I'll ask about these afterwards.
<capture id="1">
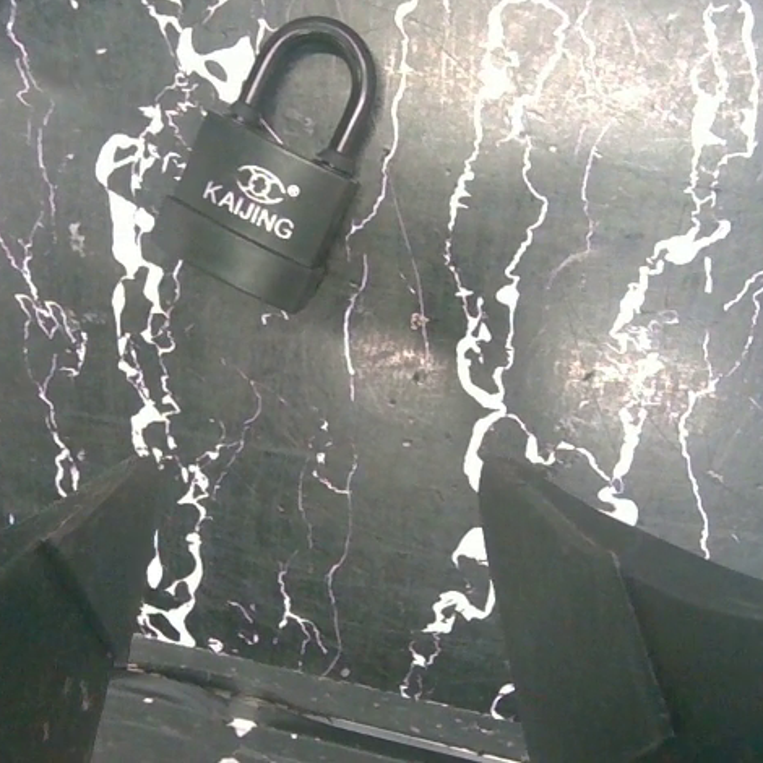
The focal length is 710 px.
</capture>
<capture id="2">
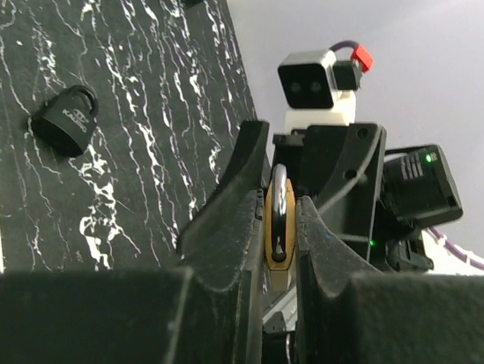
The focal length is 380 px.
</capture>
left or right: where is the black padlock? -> left
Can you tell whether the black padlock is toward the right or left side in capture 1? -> left
